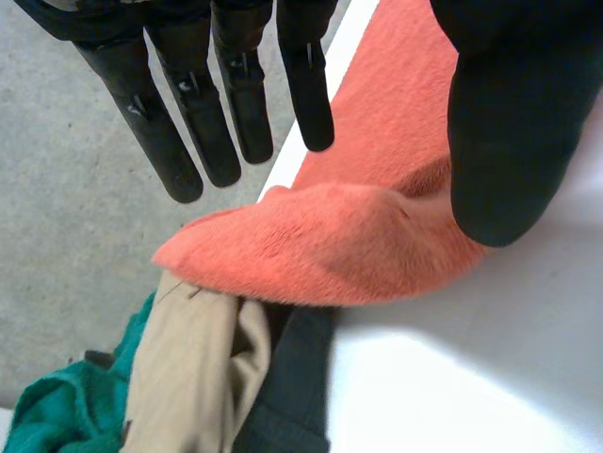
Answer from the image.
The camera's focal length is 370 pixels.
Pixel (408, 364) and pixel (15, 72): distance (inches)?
26.3 inches
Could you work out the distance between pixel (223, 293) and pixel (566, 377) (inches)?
7.0 inches
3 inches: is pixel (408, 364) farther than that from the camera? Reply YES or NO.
YES
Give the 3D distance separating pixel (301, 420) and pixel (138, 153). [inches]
21.1 inches
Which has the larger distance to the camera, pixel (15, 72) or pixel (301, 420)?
Pixel (15, 72)
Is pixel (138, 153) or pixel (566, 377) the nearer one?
Pixel (566, 377)
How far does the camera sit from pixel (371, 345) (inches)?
8.4 inches
